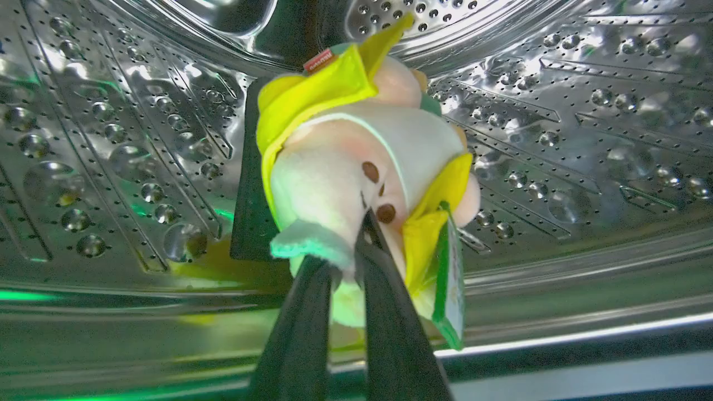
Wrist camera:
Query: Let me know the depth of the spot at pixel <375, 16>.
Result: The camera is 0.291 metres from the spot at pixel <375, 16>.
